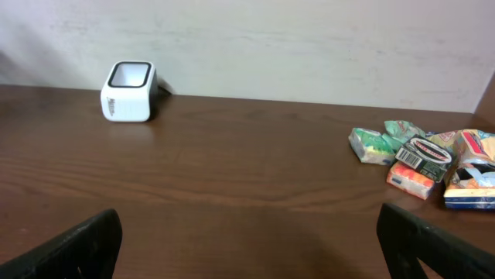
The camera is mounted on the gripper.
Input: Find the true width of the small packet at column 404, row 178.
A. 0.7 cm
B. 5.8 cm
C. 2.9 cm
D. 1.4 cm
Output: C
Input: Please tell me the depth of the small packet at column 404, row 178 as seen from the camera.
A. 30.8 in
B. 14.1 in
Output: B
